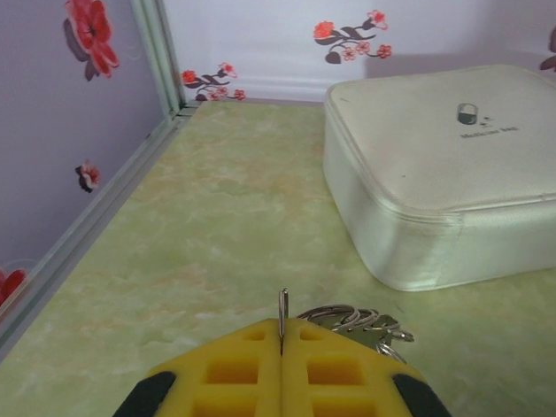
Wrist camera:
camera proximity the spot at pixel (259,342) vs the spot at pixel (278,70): the spot at pixel (259,342)
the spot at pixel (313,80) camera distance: 56.0 centimeters
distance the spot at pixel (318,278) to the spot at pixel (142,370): 16.1 centimeters
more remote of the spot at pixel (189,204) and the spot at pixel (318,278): the spot at pixel (189,204)
